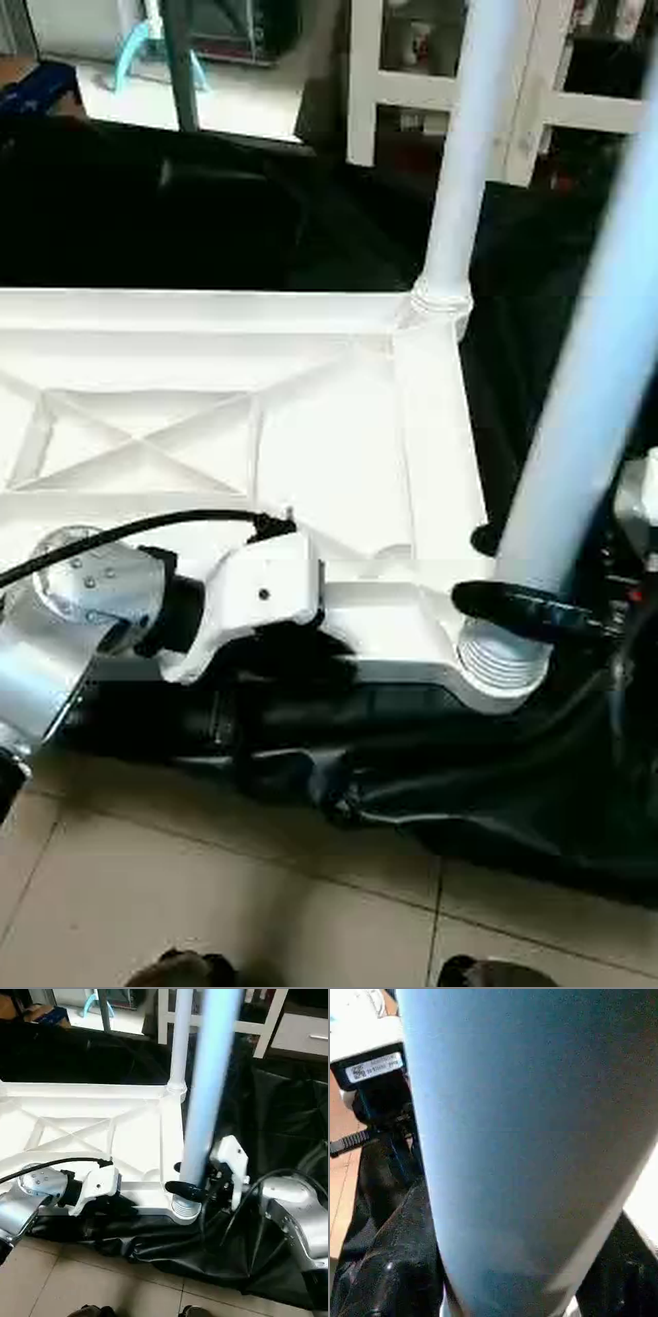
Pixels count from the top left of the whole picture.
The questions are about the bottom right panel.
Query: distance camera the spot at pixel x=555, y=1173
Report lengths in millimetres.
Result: Roughly 50 millimetres.
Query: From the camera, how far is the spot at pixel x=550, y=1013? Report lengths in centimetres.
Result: It's 3.7 centimetres away.
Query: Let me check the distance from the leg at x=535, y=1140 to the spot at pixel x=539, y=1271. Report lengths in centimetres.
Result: About 3.6 centimetres.
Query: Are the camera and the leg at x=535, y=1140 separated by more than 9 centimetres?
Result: No
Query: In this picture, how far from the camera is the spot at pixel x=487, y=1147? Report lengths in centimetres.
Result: Looks like 4.8 centimetres.
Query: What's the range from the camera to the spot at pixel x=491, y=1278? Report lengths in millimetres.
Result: The spot at pixel x=491, y=1278 sits about 67 millimetres away.
